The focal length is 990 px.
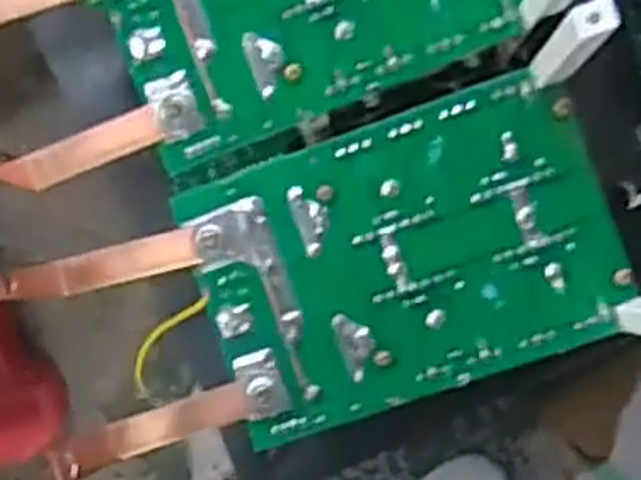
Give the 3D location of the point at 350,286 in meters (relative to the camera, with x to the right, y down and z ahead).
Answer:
(0.012, 0.020, 0.409)

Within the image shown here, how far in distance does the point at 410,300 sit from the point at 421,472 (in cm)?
88.1

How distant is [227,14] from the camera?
1.360 ft

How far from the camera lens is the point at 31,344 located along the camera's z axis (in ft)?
4.39

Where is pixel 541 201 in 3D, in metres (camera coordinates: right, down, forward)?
(0.088, -0.015, 0.408)

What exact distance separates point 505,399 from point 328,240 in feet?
2.80

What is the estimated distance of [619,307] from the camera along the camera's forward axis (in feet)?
1.32

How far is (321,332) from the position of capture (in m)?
0.41

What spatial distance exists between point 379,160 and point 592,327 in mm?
108

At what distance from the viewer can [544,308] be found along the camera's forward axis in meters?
0.40

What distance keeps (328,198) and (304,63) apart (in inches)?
2.21

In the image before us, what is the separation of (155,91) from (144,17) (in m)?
0.03

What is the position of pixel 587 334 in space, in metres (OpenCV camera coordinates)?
(0.106, 0.039, 0.405)

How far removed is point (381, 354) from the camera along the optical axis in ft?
1.33

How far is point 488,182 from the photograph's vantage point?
0.41 m

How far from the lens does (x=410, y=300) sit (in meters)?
0.41

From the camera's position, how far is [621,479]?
400 millimetres

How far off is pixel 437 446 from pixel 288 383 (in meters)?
0.87
